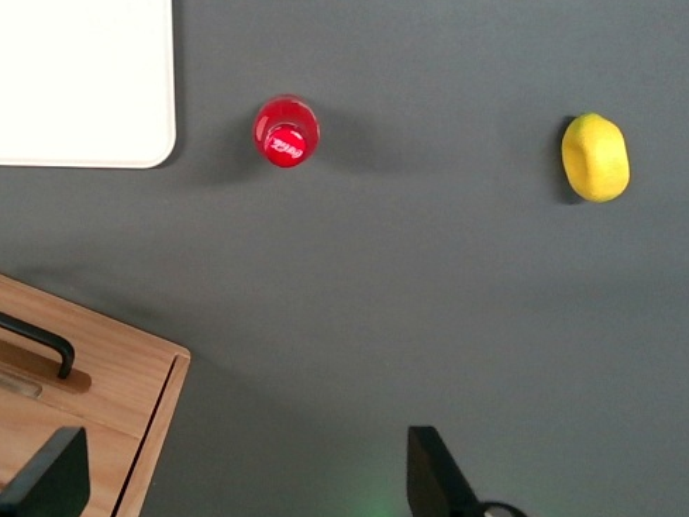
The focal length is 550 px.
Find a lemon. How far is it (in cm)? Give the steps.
Location: (596, 159)
Edge pixels: (584, 114), (606, 200)
Span in the image = sqrt((606 - 584)**2 + (200 - 114)**2) = 89 px
True span ~ 8.2 cm
Depth = focal length * true span / span in the image = 550 * 8.2 / 89 = 50.7 cm
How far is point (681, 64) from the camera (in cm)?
50.4
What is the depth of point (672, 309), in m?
0.58
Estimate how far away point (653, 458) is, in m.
0.65
